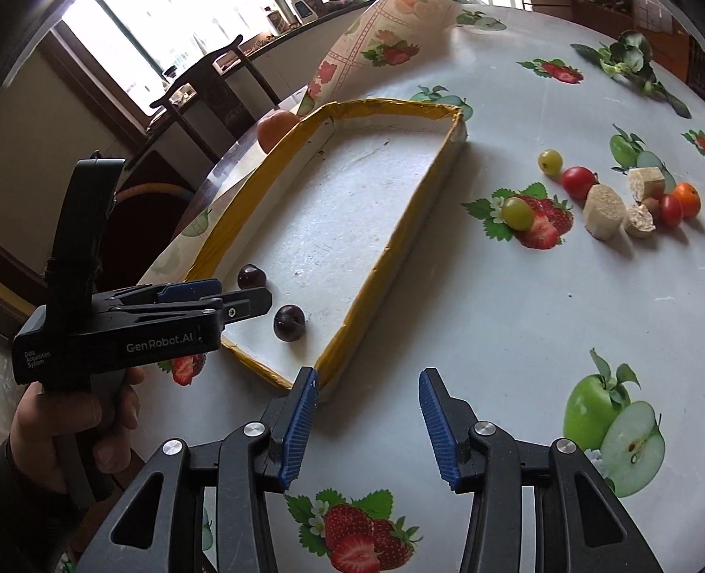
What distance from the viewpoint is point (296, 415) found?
84 mm

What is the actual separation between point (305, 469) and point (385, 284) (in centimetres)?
14.0

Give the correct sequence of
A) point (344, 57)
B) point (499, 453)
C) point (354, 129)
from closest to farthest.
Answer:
point (499, 453)
point (354, 129)
point (344, 57)

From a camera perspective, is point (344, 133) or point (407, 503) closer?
point (407, 503)

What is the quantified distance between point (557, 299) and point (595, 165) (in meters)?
0.164

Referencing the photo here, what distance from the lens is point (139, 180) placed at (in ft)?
3.058

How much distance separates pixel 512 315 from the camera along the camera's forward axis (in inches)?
6.54

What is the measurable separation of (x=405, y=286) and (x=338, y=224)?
0.096 meters

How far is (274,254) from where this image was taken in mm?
278

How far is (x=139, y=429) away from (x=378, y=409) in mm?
325

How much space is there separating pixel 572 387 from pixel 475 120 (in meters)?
0.282

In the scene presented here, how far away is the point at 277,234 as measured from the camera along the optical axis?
0.291 meters

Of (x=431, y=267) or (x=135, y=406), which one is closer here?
(x=135, y=406)

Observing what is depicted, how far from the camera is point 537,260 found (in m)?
0.176

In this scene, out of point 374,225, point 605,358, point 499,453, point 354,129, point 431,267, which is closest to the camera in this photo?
point 499,453

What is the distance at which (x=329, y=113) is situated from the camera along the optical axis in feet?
1.054

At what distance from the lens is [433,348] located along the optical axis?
17.7cm

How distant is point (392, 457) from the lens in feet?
0.490

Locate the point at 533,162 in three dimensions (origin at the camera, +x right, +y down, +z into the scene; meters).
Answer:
(0.170, -0.122, 0.215)

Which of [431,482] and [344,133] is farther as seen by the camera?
[344,133]

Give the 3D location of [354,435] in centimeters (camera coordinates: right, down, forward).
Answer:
(0.0, 9.6, 16.6)

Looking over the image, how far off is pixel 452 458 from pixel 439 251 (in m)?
0.168

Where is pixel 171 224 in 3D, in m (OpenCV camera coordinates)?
(-0.849, -0.295, 1.122)
